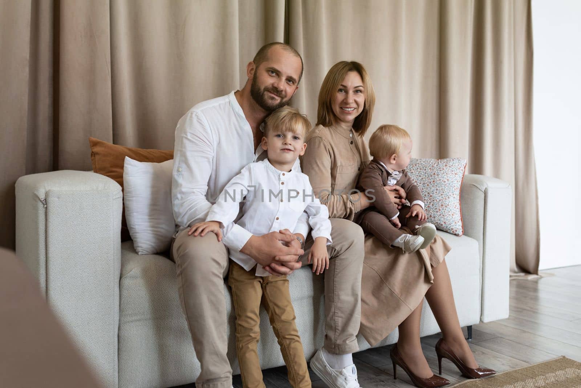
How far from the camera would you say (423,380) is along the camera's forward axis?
5.43ft

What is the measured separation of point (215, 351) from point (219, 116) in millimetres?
809

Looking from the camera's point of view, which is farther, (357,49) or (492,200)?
(357,49)

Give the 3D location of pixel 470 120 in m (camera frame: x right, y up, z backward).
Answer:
(1.23, 0.50, -3.37)

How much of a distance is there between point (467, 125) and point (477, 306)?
1.54m

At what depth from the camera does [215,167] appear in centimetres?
172

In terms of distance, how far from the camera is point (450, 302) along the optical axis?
180 cm

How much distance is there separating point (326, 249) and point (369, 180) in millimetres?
416

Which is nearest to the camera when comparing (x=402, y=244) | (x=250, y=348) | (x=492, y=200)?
(x=250, y=348)

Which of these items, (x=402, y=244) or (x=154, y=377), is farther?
(x=402, y=244)

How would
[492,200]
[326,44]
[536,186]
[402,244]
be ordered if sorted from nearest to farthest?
[402,244] < [492,200] < [326,44] < [536,186]

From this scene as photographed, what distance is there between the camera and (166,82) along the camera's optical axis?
7.55 ft

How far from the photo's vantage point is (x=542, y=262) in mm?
3670

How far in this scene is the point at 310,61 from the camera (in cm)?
269

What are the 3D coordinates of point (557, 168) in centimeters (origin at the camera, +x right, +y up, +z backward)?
(200, 19, -369)

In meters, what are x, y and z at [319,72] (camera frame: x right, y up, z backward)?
(0.16, 0.66, -2.68)

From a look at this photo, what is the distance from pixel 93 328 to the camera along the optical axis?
137cm

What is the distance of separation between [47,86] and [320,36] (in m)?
1.39

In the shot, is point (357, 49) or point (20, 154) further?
point (357, 49)

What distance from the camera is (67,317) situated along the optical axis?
4.37 feet

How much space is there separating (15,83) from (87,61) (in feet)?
0.95

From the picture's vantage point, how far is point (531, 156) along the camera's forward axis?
344 cm

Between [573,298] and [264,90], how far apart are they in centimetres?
224
